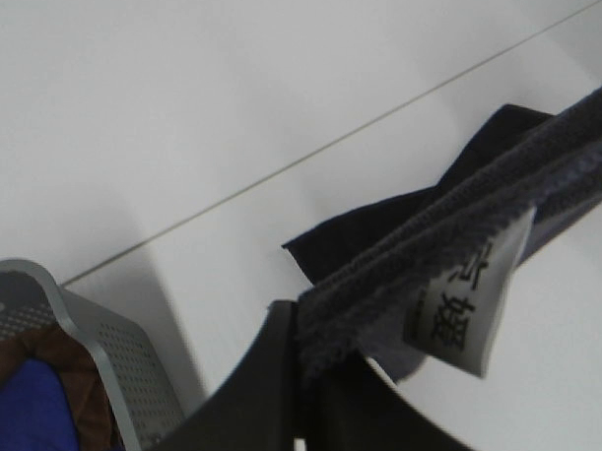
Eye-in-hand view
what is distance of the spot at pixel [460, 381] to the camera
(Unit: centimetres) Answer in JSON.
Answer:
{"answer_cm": 47.6}
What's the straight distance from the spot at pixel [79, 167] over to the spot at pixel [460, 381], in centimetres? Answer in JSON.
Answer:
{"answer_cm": 51.5}
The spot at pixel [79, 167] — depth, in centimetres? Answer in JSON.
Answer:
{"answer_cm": 62.7}
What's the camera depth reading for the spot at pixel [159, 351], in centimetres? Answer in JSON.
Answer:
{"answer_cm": 52.7}
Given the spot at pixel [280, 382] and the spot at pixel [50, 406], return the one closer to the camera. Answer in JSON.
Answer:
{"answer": "spot at pixel [280, 382]"}
